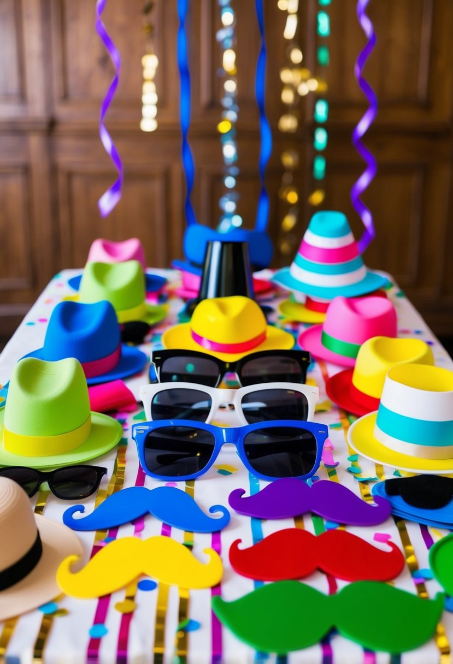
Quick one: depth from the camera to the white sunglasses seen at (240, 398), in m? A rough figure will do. 0.95 m.
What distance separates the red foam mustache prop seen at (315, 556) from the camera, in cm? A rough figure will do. 77 cm.
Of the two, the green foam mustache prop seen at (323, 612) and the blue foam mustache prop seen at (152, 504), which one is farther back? The blue foam mustache prop.
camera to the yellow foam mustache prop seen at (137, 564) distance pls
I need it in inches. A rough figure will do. 30 in.
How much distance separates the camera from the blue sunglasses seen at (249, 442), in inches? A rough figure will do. 35 in.
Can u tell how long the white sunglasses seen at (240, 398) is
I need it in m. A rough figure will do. 0.15 m.
